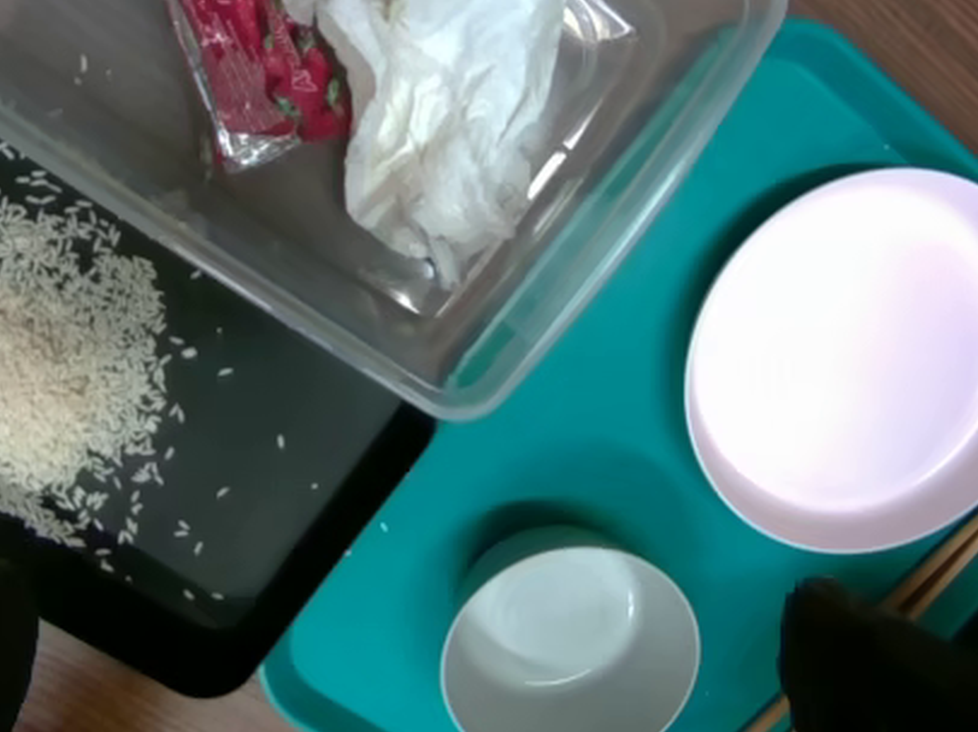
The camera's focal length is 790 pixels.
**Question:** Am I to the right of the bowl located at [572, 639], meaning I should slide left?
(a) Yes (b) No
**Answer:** (b) No

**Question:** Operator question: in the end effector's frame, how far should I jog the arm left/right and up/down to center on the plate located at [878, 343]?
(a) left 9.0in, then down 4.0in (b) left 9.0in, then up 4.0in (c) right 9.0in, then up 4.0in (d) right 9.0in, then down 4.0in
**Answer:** (d) right 9.0in, then down 4.0in

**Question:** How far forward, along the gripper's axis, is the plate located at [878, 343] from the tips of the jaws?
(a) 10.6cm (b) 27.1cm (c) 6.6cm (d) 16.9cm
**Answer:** (b) 27.1cm

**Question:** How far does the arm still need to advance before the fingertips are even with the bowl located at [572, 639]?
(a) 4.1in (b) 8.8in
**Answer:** (b) 8.8in

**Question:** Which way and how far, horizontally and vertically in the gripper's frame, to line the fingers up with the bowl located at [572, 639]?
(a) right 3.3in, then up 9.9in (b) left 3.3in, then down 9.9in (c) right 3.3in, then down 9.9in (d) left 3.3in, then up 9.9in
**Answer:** (c) right 3.3in, then down 9.9in

